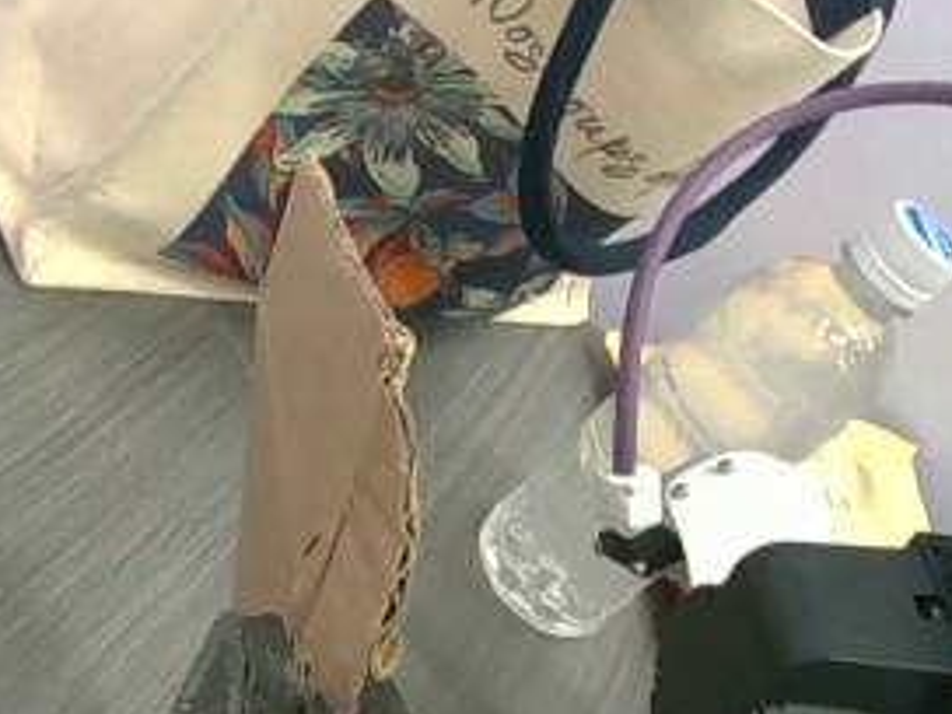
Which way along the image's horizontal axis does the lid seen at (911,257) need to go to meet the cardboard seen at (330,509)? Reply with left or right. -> left
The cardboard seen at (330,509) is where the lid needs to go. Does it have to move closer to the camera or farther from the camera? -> closer
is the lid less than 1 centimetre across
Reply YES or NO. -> NO
